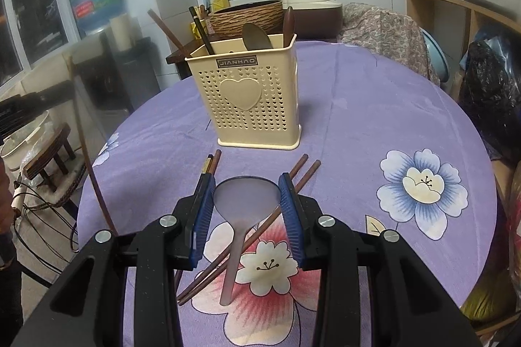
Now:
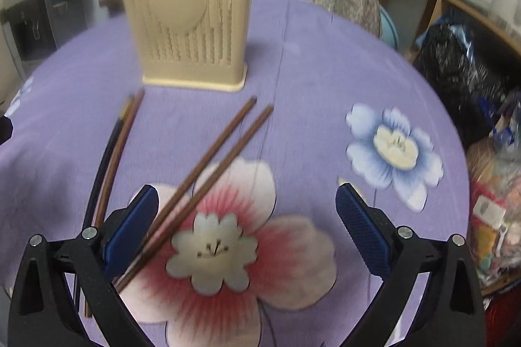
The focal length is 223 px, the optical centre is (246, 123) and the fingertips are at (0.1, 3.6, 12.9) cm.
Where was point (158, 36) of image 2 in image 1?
[228, 112]
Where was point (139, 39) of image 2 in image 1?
[213, 114]
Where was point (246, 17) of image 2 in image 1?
[293, 94]
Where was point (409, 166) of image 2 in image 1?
[433, 200]
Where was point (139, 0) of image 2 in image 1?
[210, 85]
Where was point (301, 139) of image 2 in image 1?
[341, 186]
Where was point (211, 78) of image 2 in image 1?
[272, 140]
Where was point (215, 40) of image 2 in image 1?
[272, 113]
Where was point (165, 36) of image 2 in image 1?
[233, 112]
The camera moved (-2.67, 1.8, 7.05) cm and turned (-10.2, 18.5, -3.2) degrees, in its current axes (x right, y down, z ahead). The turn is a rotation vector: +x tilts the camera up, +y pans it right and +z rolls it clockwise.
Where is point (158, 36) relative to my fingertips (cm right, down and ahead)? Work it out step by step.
Same point in image 1: (228, 112)
Lens distortion: too large to triangulate
Depth ≈ 21.0 cm
Right of the camera ≈ -9.3 cm
Down from the camera ≈ -9.2 cm
From the fingertips = (right, down, depth) - fingertips = (-9.3, -9.2, 21.0) - (0.1, 3.6, 12.9) = (-9.4, -12.8, 8.1) cm
If I closed now, would that point be between the fingertips? no
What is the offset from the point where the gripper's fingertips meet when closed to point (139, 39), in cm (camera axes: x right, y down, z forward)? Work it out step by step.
Same point in image 1: (213, 114)
Lens distortion: too large to triangulate
Depth ≈ 21.4 cm
Right of the camera ≈ -12.0 cm
Down from the camera ≈ -9.3 cm
From the fingertips = (right, down, depth) - fingertips = (-12.0, -9.3, 21.4) - (0.1, 3.6, 12.9) = (-12.1, -12.9, 8.5) cm
If I closed now, would that point be between the fingertips? no
